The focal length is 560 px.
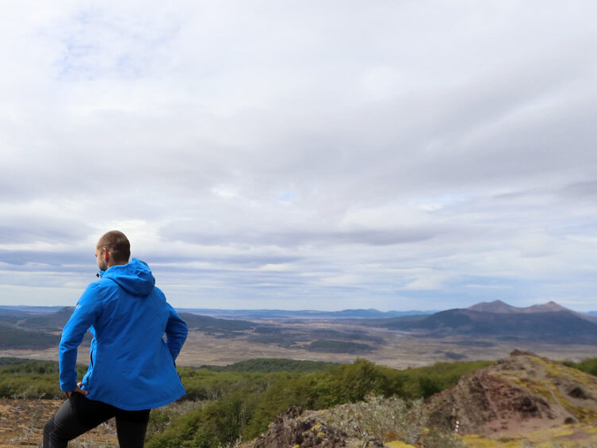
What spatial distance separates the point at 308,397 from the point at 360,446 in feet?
21.8

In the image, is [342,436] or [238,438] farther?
[238,438]

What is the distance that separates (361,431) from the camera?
5153mm

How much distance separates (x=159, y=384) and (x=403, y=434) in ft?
11.0

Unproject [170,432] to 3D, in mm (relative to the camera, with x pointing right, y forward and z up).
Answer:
(-2235, 9265, -3607)

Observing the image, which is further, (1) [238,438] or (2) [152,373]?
(1) [238,438]

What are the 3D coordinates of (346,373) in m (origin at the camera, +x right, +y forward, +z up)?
(0.67, 11.46, -2.92)

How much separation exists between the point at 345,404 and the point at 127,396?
5435 mm

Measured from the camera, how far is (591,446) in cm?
743

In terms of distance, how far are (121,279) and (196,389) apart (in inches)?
746

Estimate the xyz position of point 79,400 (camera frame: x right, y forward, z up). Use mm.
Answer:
(-1594, 3789, -1319)

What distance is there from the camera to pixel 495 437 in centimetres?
908

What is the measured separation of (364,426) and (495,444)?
2514 mm

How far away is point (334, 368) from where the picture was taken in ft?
42.0

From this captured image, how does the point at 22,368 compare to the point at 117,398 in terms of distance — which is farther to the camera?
the point at 22,368

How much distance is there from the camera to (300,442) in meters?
4.66

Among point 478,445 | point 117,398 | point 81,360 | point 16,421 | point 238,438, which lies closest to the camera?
point 117,398

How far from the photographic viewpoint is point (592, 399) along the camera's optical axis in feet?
33.2

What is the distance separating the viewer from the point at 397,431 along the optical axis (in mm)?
6647

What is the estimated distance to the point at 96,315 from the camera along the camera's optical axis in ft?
12.2

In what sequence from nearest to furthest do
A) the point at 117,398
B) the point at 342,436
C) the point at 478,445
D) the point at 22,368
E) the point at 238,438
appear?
the point at 117,398 < the point at 342,436 < the point at 478,445 < the point at 238,438 < the point at 22,368

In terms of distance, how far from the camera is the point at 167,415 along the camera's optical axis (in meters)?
13.4

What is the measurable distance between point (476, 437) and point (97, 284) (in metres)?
6.66
